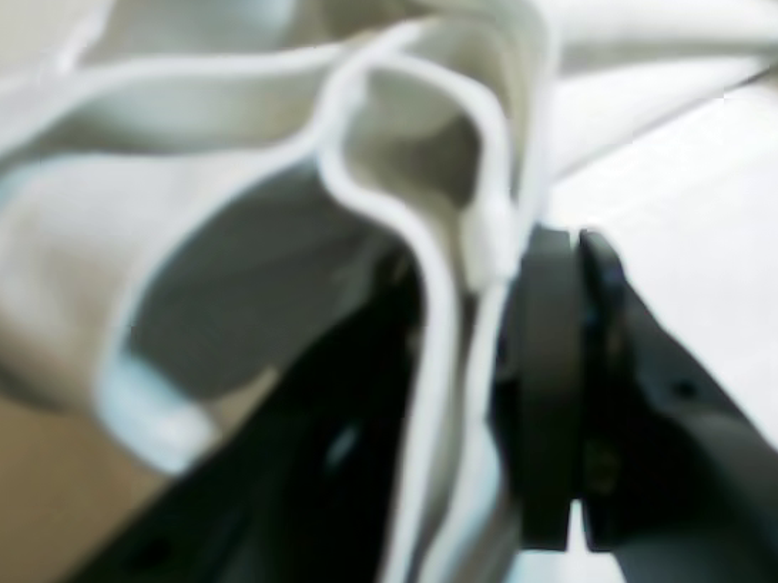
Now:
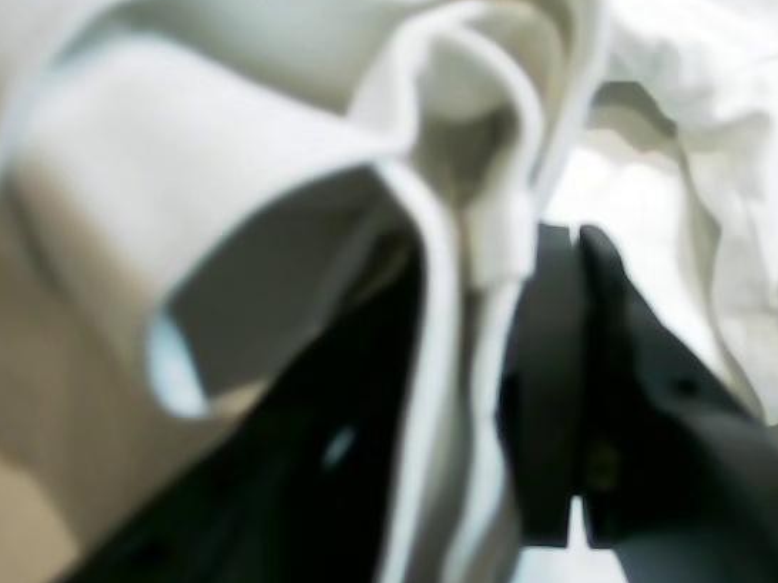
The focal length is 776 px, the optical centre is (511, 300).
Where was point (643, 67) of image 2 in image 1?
out of view
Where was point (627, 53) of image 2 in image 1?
out of view
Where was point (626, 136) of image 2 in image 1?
out of view
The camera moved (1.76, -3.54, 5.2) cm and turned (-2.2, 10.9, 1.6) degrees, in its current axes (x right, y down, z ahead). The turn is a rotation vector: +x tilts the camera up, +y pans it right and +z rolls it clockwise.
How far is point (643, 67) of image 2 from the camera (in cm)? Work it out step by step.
In image 1: out of view, so can't triangulate
Depth ~ 22.5 cm
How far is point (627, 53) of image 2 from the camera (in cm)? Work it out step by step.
In image 1: out of view, so can't triangulate
Depth ~ 22.3 cm
